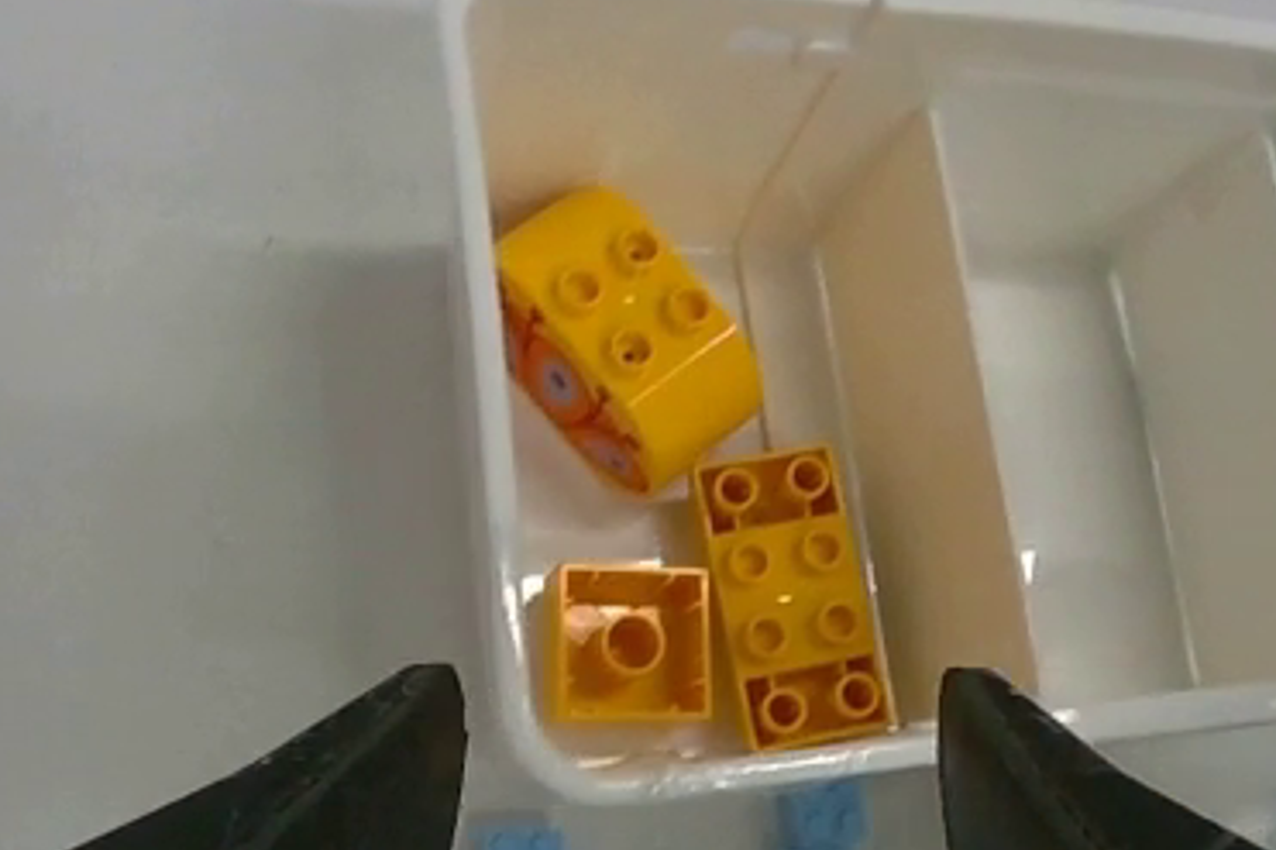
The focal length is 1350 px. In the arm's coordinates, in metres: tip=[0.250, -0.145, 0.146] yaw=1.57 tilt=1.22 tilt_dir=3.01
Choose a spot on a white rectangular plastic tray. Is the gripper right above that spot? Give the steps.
White rectangular plastic tray: at (1012, 235)
Going straight down, the gripper lands at: (614, 763)
Error right in the image ~ 0.115 m
Error up in the image ~ 0.148 m
Image right, in the arm's axes = (cos(yaw), sin(yaw)) = (cos(1.57), sin(1.57)) = (0.001, 1.000)
Image up, in the arm's axes = (-sin(yaw), cos(yaw)) = (-1.000, 0.001)
Move = error right * image right + error up * image up = 0.115 * (0.001, 1.000) + 0.148 * (-1.000, 0.001) = (-0.148, 0.115) m
Goal = tip + move = (0.250, -0.145) + (-0.148, 0.115) = (0.102, -0.030) m
Length of the move = sqrt((-0.148)**2 + 0.115**2) = 0.187 m
Lined up (within 0.02 m)? 0.187 >= 0.02, so no
